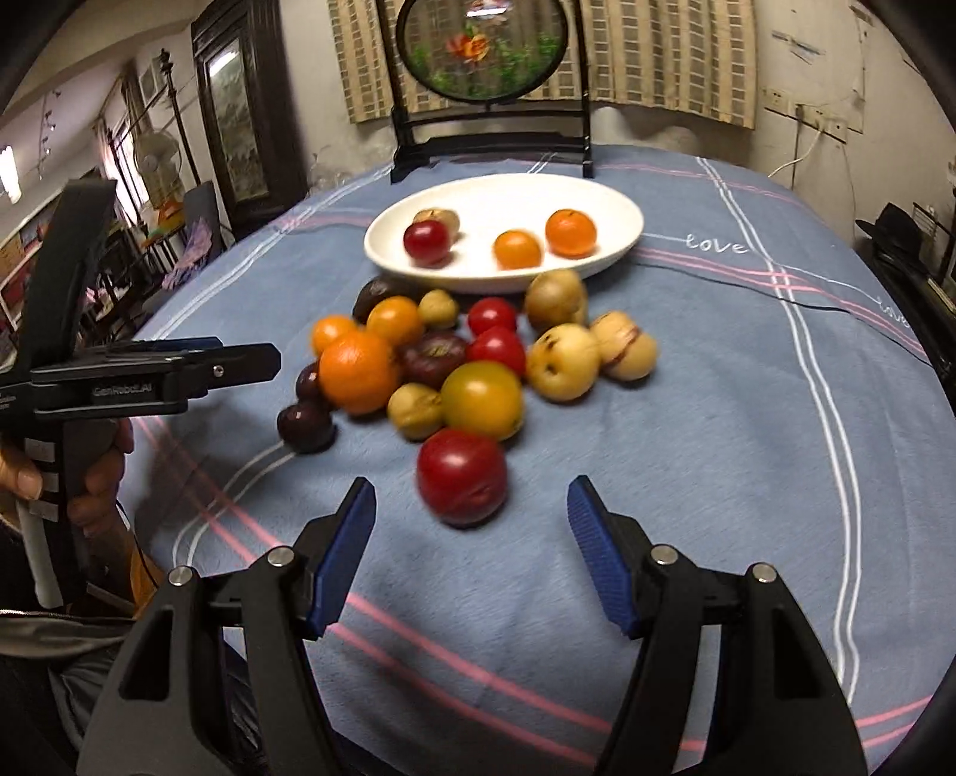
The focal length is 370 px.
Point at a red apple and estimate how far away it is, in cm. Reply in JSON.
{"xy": [463, 470], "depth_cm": 13.3}
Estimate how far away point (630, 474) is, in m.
0.154
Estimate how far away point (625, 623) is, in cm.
6.2
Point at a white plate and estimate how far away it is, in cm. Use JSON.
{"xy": [489, 206], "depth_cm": 38.2}
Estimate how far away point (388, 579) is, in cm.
13.0
